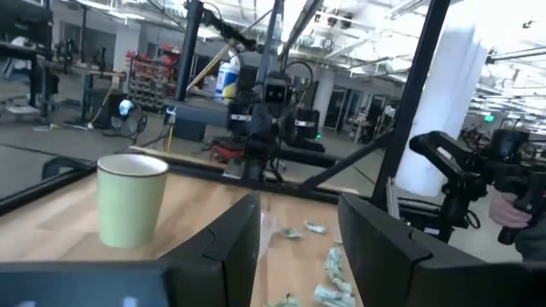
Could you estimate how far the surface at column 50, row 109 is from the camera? 123.7 in
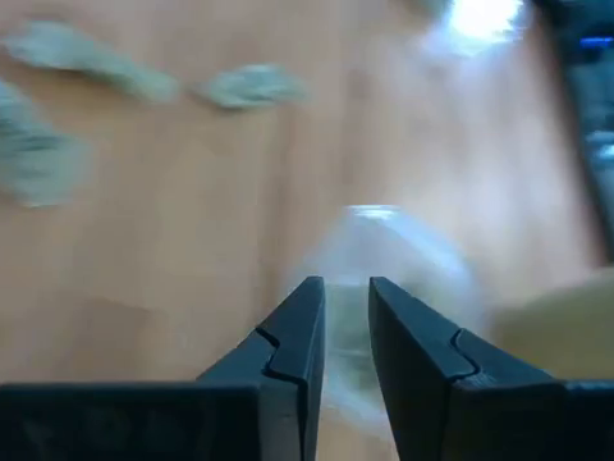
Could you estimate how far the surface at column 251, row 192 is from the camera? 8.5 in
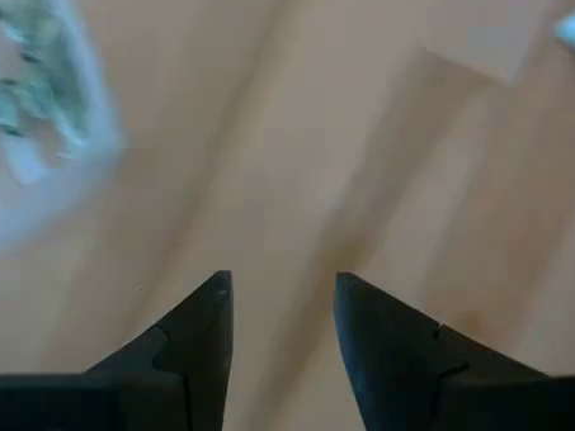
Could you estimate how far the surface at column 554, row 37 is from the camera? 6.7 in
